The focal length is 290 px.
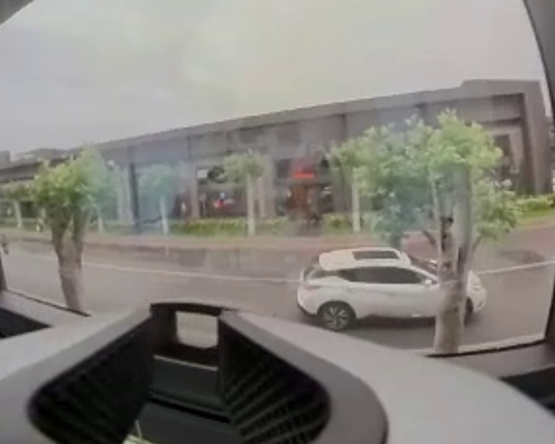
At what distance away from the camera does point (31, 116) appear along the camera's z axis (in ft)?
0.91

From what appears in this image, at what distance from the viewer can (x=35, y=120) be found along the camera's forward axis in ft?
0.91

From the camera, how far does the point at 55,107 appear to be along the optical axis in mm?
267

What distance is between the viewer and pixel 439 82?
212mm

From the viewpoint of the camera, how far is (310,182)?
0.802 feet

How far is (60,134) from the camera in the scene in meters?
0.27

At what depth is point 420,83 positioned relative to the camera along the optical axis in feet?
0.70
